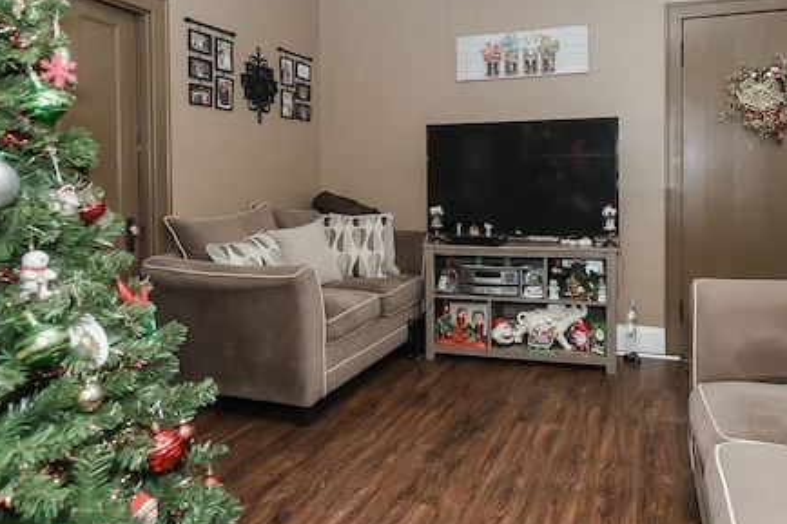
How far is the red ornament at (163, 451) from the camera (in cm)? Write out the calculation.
Edges: (165, 429), (165, 472)
True size ~ 8.6 cm
Size in pixels = 472 - 429 = 43 px
Focal length ~ 580 px
Distance = focal length * true size / size in pixels = 580 * 8.6 / 43 = 116.0 cm
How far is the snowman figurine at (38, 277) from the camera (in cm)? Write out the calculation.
Edges: (40, 250), (40, 299)
True size ~ 8.2 cm
Size in pixels = 299 - 250 = 49 px
Distance = focal length * true size / size in pixels = 580 * 8.2 / 49 = 97.1 cm
